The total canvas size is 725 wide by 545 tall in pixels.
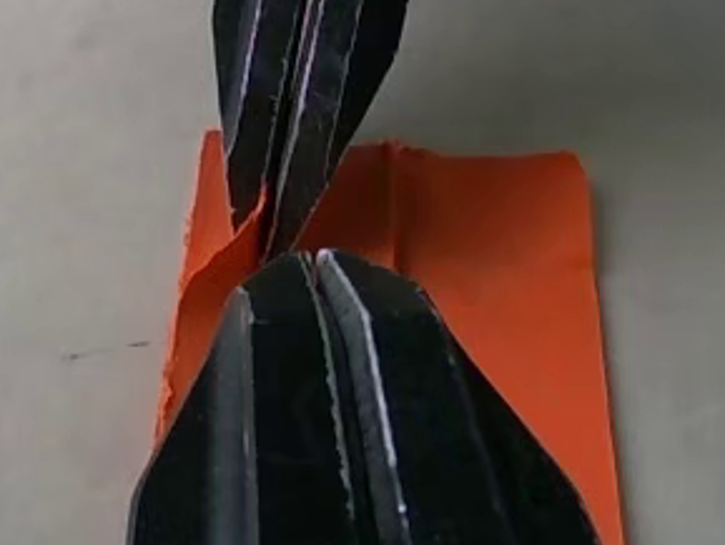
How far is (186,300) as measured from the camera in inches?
6.53

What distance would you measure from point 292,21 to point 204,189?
0.039 meters

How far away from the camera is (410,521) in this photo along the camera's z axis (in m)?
0.062

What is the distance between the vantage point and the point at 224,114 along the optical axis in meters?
0.159

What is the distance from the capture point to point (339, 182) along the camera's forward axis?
18.2cm

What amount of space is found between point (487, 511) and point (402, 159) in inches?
5.00

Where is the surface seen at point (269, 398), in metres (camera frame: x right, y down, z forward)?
(-0.007, 0.009, 0.070)

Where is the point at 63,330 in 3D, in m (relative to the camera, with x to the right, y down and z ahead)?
(-0.051, 0.010, 0.163)

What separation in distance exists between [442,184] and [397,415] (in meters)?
0.119

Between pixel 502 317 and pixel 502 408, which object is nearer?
pixel 502 408

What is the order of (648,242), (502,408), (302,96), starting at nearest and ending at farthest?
(502,408) → (302,96) → (648,242)

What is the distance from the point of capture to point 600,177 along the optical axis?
0.191 m

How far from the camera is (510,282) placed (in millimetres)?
176

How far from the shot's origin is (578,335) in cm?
17.2

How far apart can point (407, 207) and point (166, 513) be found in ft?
0.403

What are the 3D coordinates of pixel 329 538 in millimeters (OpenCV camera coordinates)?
(-2, 16, 61)

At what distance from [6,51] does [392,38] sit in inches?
3.36

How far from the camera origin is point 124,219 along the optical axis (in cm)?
17.6

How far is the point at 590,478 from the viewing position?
0.524 feet

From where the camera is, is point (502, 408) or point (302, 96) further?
point (302, 96)

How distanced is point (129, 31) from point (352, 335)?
14.1 cm

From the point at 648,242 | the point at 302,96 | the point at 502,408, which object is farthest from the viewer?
the point at 648,242
